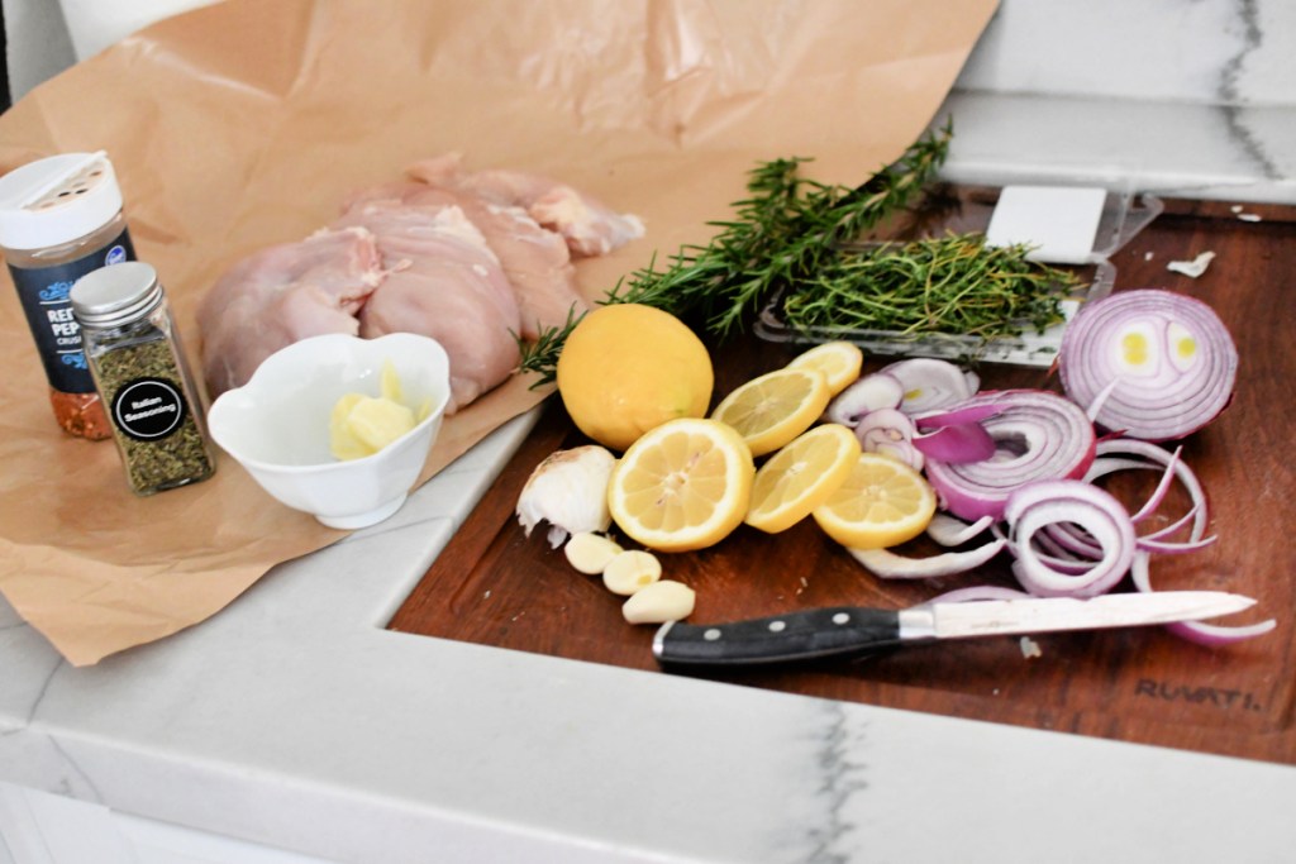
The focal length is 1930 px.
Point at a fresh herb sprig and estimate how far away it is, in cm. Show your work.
Pixel: (761, 247)
Edge pixels: (524, 367), (948, 149)
Span in the image = √((948 − 524)² + (367 − 149)²) = 477 px
Real span ≈ 24.3 cm
Distance from the camera = focal length × real span ÷ span in the image = 1930 × 24.3 ÷ 477 = 98.3 cm
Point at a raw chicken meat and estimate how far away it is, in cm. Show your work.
Pixel: (420, 273)
Edge pixels: (199, 324), (642, 227)
Span in the image = √((642 − 199)² + (324 − 227)²) = 453 px
Real span ≈ 22.2 cm
Distance from the camera = focal length × real span ÷ span in the image = 1930 × 22.2 ÷ 453 = 94.6 cm
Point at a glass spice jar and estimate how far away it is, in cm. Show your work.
Pixel: (142, 376)
Edge pixels: (108, 267), (177, 485)
Span in the image = √((177 − 108)² + (485 − 267)²) = 229 px
Real span ≈ 9.8 cm
Distance from the camera = focal length × real span ÷ span in the image = 1930 × 9.8 ÷ 229 = 82.6 cm
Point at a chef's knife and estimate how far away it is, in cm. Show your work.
Pixel: (922, 628)
Edge pixels: (652, 648), (1253, 601)
Span in the image = √((1253 − 652)² + (648 − 601)²) = 603 px
Real span ≈ 22.7 cm
Distance from the camera = focal length × real span ÷ span in the image = 1930 × 22.7 ÷ 603 = 72.7 cm
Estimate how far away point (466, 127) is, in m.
1.13
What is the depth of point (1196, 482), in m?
0.80
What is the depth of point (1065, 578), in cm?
75.1
